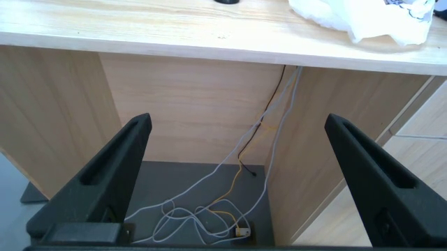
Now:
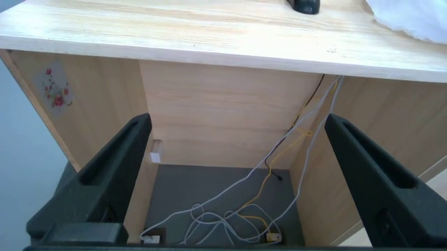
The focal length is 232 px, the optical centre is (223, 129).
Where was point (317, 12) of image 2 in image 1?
[236, 2]
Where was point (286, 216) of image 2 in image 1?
[257, 211]
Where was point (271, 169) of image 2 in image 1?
[242, 164]
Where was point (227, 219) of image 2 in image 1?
[197, 214]
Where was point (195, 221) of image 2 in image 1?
[165, 216]
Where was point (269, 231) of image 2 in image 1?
[237, 225]
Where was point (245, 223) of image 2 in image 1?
[215, 218]
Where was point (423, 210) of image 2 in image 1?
on the gripper
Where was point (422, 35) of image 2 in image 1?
[329, 23]
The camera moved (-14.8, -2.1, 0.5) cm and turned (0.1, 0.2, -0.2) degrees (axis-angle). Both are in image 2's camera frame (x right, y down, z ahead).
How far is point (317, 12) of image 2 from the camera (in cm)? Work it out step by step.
Same point in image 1: (236, 2)
Lens distortion: small
Corrected for the turn = (236, 2) rotated by (-0.1, -0.2, 0.2) degrees = (236, 3)
Shift in x = 236 − 317 = -81 px
Pixels from centre = 236 − 223 = 13 px
Depth = (focal length × move right − pixels from centre × move ahead) ÷ shift = (232 × (-14.8) − 13 × 0.5) ÷ (-81) = (-3433.6 − 6.5) ÷ (-81) = -3440.1 ÷ (-81) = 42.5 cm
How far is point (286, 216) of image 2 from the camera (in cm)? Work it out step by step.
Same point in image 1: (257, 211)
Lens distortion: small
Corrected for the turn = (257, 211) rotated by (-0.1, -0.2, 0.2) degrees = (256, 212)
Shift in x = 256 − 286 = -30 px
Pixels from centre = 256 − 223 = 33 px
Depth = (focal length × move right − pixels from centre × move ahead) ÷ shift = (232 × (-14.8) − 33 × 0.5) ÷ (-30) = (-3433.6 − 16.5) ÷ (-30) = -3450.1 ÷ (-30) = 115.0 cm
